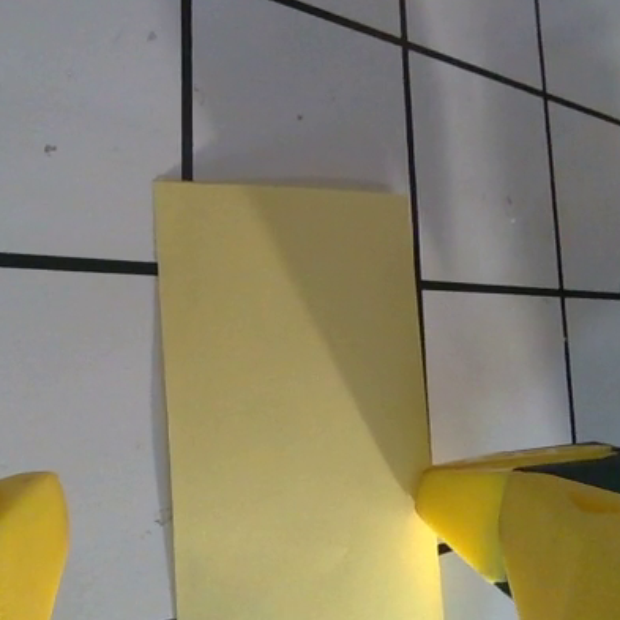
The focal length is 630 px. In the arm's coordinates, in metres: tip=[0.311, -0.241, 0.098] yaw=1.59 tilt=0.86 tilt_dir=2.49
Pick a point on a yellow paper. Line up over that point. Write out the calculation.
Yellow paper: at (289, 415)
Going straight down, the gripper lands at: (82, 453)
Error right in the image ≈ 0.067 m
Error up in the image ≈ 0.009 m
Image right, in the arm's axes = (cos(yaw), sin(yaw)) = (cos(1.59), sin(1.59)) = (-0.019, 1.000)
Image up, in the arm's axes = (-sin(yaw), cos(yaw)) = (-1.000, -0.019)
Move = error right × image right + error up × image up = 0.067 × (-0.019, 1.000) + 0.009 × (-1.000, -0.019) = (-0.010, 0.067) m
New position = tip + move = (0.311, -0.241) + (-0.010, 0.067) = (0.301, -0.174) m
Length of the move = √((-0.010)² + 0.067²) = 0.068 m
Lined up to begin with (within 0.02 m)? 0.068 ≥ 0.02, so no
